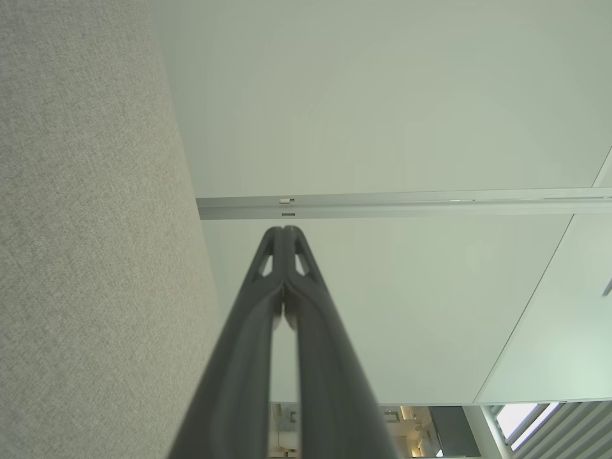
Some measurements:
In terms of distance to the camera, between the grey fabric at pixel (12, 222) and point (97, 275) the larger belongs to point (97, 275).
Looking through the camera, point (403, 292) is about 97 centimeters away.
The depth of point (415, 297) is 99 centimeters.
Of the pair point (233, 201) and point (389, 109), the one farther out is point (233, 201).
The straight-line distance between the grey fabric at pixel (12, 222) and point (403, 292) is 96 centimeters.
